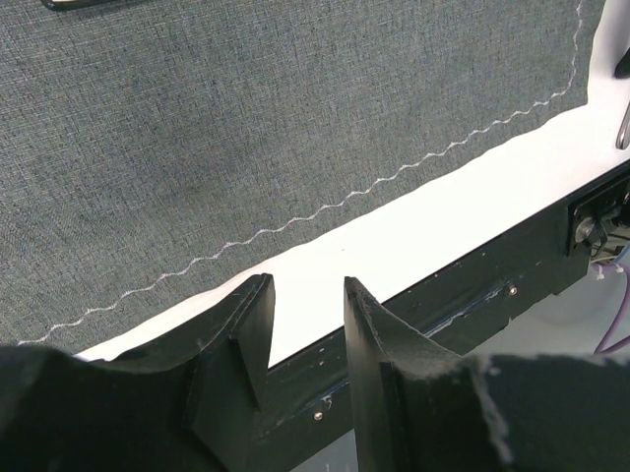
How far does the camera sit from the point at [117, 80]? The camera is 18.1 cm from the point at [117, 80].
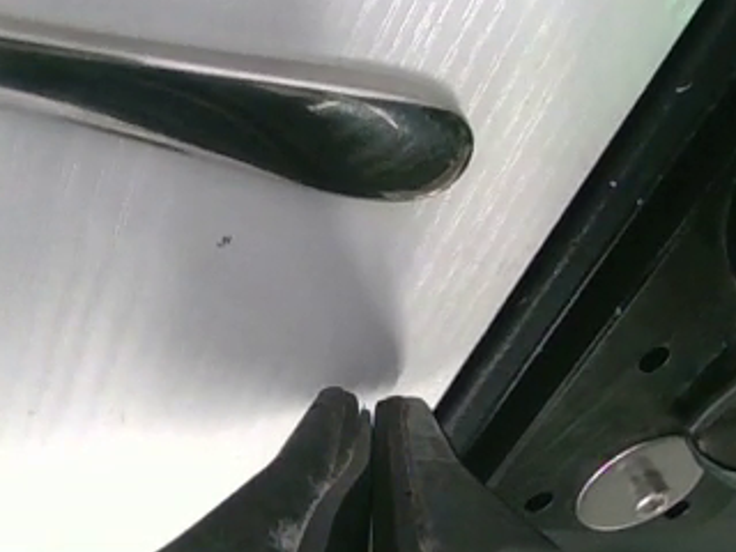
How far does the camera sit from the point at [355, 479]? The camera is 10.4 cm from the point at [355, 479].
